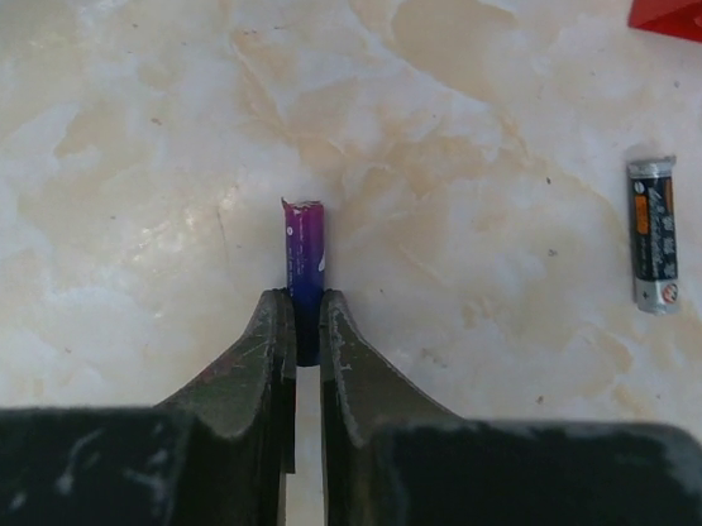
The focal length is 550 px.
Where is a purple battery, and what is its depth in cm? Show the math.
Location: (305, 254)
Endpoints: (303, 203), (312, 365)
Span in pixels = √((312 - 303)² + (365 - 203)²) = 162 px
Real span ≈ 4.4 cm
Depth = focal length · real span / span in pixels = 550 · 4.4 / 162 = 14.9 cm
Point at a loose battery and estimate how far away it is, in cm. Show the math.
Location: (654, 235)
Endpoints: (649, 159), (655, 313)
Span in pixels = √((655 - 649)² + (313 - 159)²) = 154 px
Real span ≈ 4.2 cm
Depth = focal length · real span / span in pixels = 550 · 4.2 / 154 = 15.0 cm
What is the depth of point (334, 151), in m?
0.15
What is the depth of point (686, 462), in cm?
3.2
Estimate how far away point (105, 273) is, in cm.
15.0
